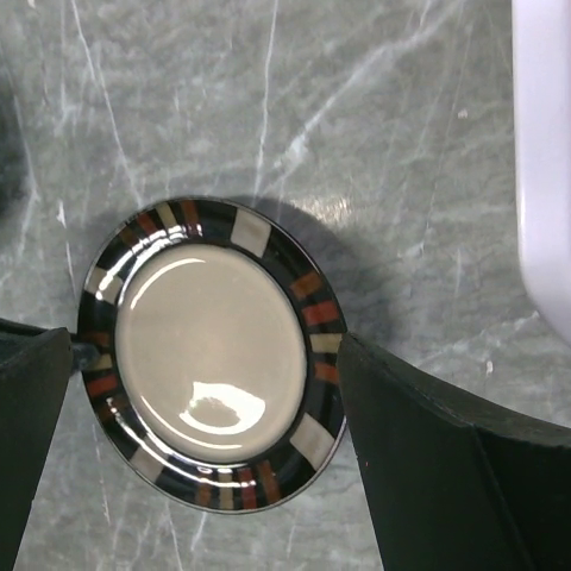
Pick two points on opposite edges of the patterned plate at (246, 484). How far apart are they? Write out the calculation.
Real size: about 21.9 cm
Edges: (209, 509), (213, 199)
Apparent size = sqrt((213 - 209)^2 + (509 - 199)^2) = 310 px
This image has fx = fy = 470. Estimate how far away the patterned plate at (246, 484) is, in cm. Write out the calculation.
Distance from the camera = focal length * real size / apparent size = 470 * 21.9 / 310 = 33.2 cm
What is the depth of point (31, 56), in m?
0.43
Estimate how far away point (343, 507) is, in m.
0.34
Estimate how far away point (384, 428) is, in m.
0.11
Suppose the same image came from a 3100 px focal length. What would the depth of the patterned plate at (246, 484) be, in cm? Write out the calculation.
Distance from the camera = focal length * real size / apparent size = 3100 * 21.9 / 310 = 219.0 cm
